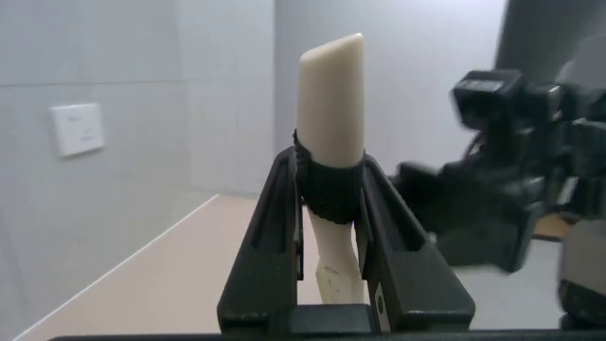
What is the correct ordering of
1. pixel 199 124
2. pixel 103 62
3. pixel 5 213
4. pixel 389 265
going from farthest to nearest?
pixel 199 124 > pixel 103 62 > pixel 5 213 > pixel 389 265

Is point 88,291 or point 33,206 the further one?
point 88,291

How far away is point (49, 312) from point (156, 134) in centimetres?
40.7

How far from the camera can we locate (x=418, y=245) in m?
0.075

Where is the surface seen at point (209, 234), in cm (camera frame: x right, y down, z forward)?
(-26.0, 16.5, 86.1)

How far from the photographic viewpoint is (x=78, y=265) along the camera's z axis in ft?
1.909

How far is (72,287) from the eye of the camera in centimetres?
57.6

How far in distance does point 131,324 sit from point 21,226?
23.7 cm

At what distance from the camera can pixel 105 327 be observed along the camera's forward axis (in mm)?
534

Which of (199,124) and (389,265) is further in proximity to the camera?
(199,124)

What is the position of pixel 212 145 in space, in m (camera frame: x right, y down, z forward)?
(-0.296, -0.098, 1.010)

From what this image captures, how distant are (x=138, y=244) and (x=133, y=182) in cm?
15.9

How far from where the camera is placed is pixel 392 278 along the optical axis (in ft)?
0.215

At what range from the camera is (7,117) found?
1.417ft

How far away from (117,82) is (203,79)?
316 mm

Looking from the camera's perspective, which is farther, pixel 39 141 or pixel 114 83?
pixel 114 83

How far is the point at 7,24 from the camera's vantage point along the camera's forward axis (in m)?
0.416

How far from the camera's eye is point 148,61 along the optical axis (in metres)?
0.676

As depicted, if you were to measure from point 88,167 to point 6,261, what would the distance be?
190mm

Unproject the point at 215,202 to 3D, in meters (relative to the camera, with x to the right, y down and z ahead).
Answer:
(-0.298, 0.091, 1.050)

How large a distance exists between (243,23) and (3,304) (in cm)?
97.4

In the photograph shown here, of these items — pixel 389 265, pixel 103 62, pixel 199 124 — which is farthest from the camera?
pixel 199 124

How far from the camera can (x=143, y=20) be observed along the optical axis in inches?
25.29
